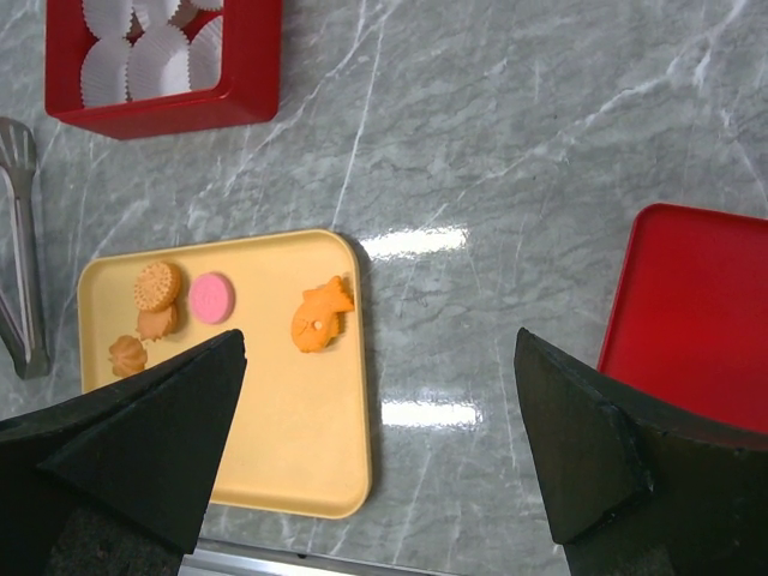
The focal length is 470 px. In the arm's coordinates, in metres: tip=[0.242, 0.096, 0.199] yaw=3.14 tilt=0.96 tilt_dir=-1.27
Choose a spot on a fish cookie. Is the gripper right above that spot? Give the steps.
Fish cookie: at (316, 318)
Spot straight below the gripper: (495, 317)
Gap right in the image ≈ -0.129 m
Gap up in the image ≈ -0.002 m
Image right, in the arm's axes = (cos(yaw), sin(yaw)) = (cos(3.14), sin(3.14)) = (-1.000, 0.002)
Image up, in the arm's axes = (-sin(yaw), cos(yaw)) = (-0.002, -1.000)
Move = gap right × image right + gap up × image up = -0.129 × (-1.000, 0.002) + (-0.002) × (-0.002, -1.000) = (0.129, 0.002) m
New position = tip + move = (0.242, 0.096) + (0.129, 0.002) = (0.371, 0.098) m
Length of the move = √(0.129² + 0.002²) = 0.129 m
Lined up (within 0.02 m)? 0.129 ≥ 0.02, so no
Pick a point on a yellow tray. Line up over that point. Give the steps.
Yellow tray: at (297, 453)
Spot straight below the gripper: (495, 317)
Gap right in the image ≈ -0.158 m
Gap up in the image ≈ -0.111 m
Image right, in the arm's axes = (cos(yaw), sin(yaw)) = (cos(3.14), sin(3.14)) = (-1.000, 0.002)
Image up, in the arm's axes = (-sin(yaw), cos(yaw)) = (-0.002, -1.000)
Move = gap right × image right + gap up × image up = -0.158 × (-1.000, 0.002) + (-0.111) × (-0.002, -1.000) = (0.158, 0.111) m
New position = tip + move = (0.242, 0.096) + (0.158, 0.111) = (0.400, 0.207) m
Length of the move = √(0.158² + 0.111²) = 0.193 m
Lined up to begin with (within 0.02 m)? 0.193 ≥ 0.02, so no
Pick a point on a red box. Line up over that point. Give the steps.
Red box: at (246, 95)
Spot straight below the gripper: (495, 317)
Gap right in the image ≈ -0.176 m
Gap up in the image ≈ 0.167 m
Image right, in the arm's axes = (cos(yaw), sin(yaw)) = (cos(3.14), sin(3.14)) = (-1.000, 0.002)
Image up, in the arm's axes = (-sin(yaw), cos(yaw)) = (-0.002, -1.000)
Move = gap right × image right + gap up × image up = -0.176 × (-1.000, 0.002) + 0.167 × (-0.002, -1.000) = (0.176, -0.167) m
New position = tip + move = (0.242, 0.096) + (0.176, -0.167) = (0.418, -0.071) m
Length of the move = √(0.176² + (-0.167)²) = 0.243 m
Lined up to begin with (within 0.02 m)? 0.243 ≥ 0.02, so no
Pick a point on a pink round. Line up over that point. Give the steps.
Pink round: at (211, 293)
Spot straight below the gripper: (495, 317)
Gap right in the image ≈ -0.239 m
Gap up in the image ≈ 0.018 m
Image right, in the arm's axes = (cos(yaw), sin(yaw)) = (cos(3.14), sin(3.14)) = (-1.000, 0.002)
Image up, in the arm's axes = (-sin(yaw), cos(yaw)) = (-0.002, -1.000)
Move = gap right × image right + gap up × image up = -0.239 × (-1.000, 0.002) + 0.018 × (-0.002, -1.000) = (0.239, -0.018) m
New position = tip + move = (0.242, 0.096) + (0.239, -0.018) = (0.481, 0.078) m
Length of the move = √(0.239² + (-0.018)²) = 0.240 m
Lined up to begin with (within 0.02 m)? 0.240 ≥ 0.02, so no
